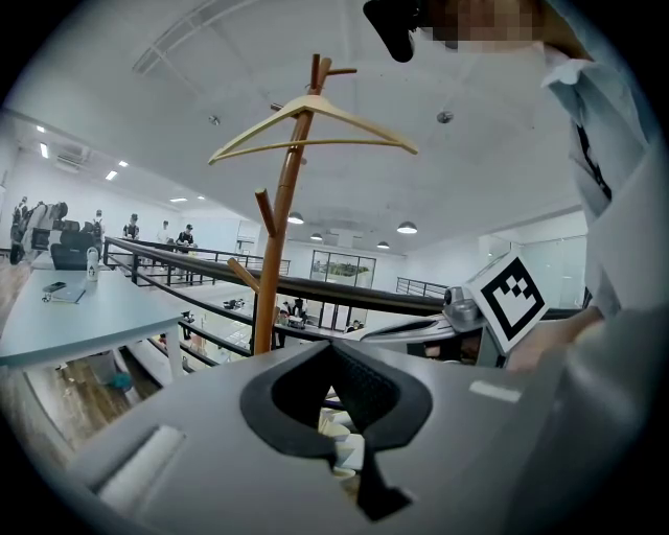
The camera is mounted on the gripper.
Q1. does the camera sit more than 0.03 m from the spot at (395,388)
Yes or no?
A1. Yes

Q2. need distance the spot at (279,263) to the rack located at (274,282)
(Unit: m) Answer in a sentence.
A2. distance from the spot at (279,263) to the rack located at (274,282) is roughly 0.035 m

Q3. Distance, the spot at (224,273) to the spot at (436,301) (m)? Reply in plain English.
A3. Straight-line distance, the spot at (224,273) to the spot at (436,301): 0.903 m.

